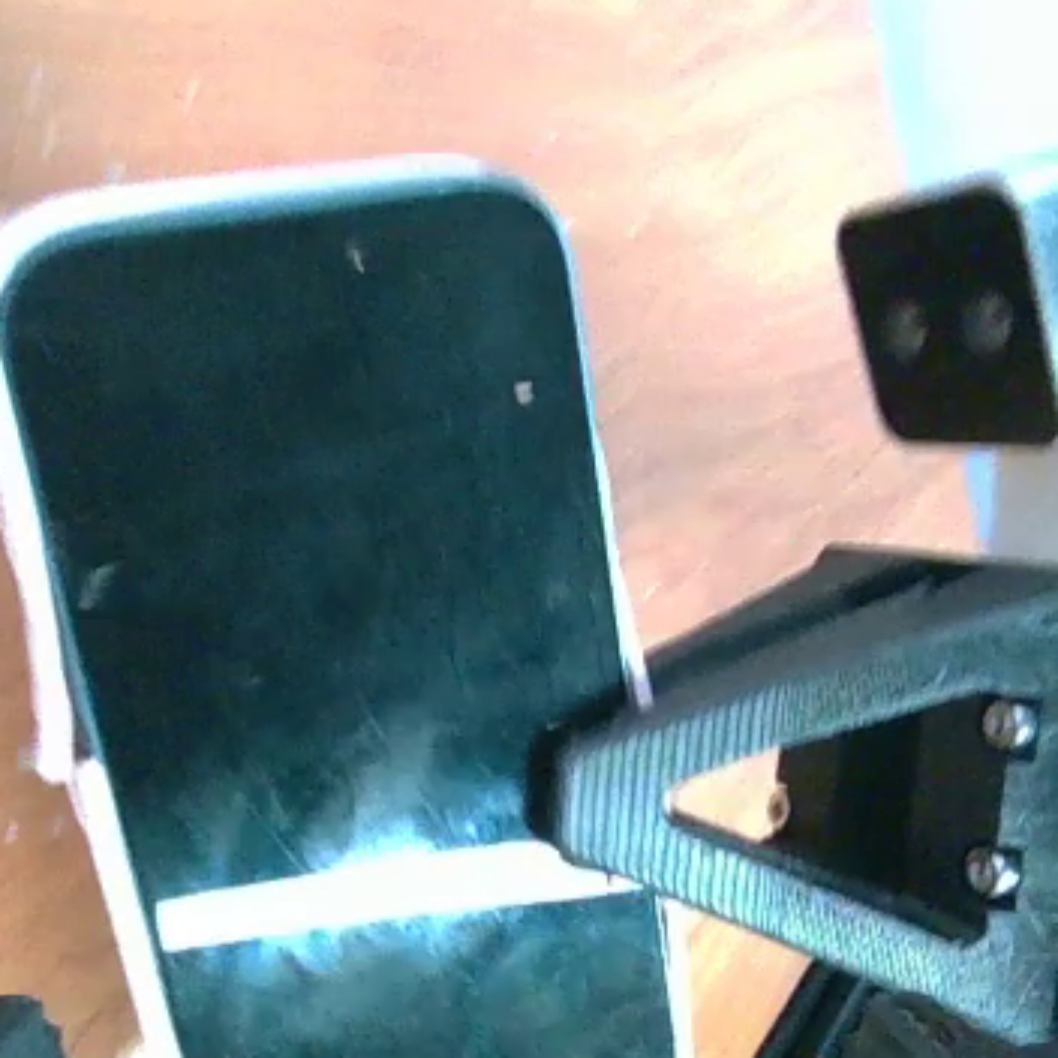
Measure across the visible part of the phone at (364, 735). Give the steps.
Actual size ≈ 7.2 cm
Opposite edges: (77, 784), (620, 693)
Apparent size = sqrt((620 - 77)^2 + (784 - 693)^2) = 551 px
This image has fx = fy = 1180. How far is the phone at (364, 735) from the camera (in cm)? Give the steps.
Depth = focal length * actual size / apparent size = 1180 * 7.2 / 551 = 15.4 cm
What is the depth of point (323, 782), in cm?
14.7
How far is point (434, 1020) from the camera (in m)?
0.156
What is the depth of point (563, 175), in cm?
32.5
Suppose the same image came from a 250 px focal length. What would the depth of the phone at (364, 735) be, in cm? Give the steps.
Depth = focal length * actual size / apparent size = 250 * 7.2 / 551 = 3.3 cm
